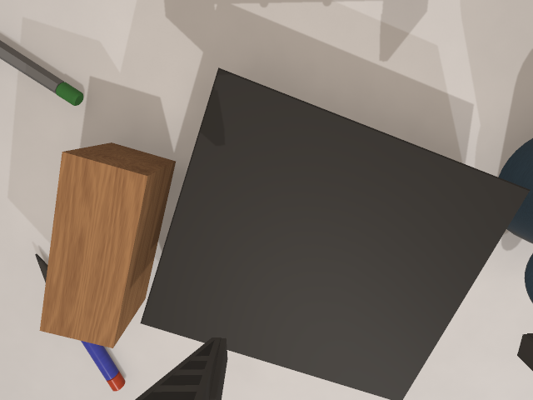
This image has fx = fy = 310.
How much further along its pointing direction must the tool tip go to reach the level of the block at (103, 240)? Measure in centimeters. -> 7.8 cm.
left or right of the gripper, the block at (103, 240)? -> Left.
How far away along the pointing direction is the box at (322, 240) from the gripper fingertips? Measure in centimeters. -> 7.5 cm.
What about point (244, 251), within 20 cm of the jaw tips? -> Yes.
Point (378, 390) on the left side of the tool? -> No.
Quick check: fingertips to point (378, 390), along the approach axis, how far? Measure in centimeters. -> 7.2 cm.
